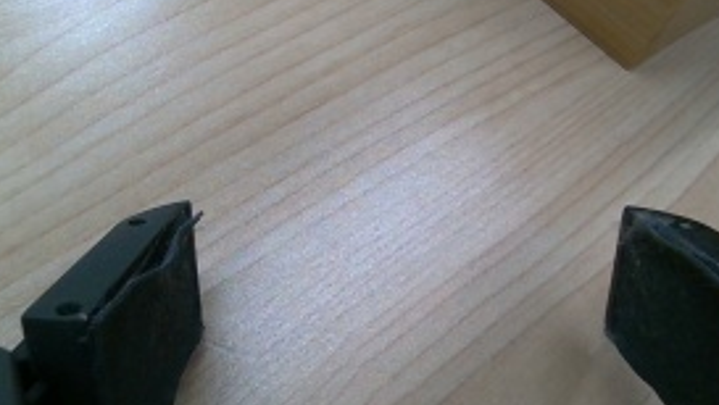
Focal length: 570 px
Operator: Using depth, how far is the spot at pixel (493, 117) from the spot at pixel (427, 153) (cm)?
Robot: Around 2.0 cm.
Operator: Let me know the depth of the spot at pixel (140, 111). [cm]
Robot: About 12.6 cm.
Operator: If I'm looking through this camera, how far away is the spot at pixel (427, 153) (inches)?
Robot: 5.0 in or so.
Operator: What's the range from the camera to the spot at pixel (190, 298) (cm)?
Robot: Somewhere near 8.5 cm.
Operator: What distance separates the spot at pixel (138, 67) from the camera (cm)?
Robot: I'd say 13.2 cm.
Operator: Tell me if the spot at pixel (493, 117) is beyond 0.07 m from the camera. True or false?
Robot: True.
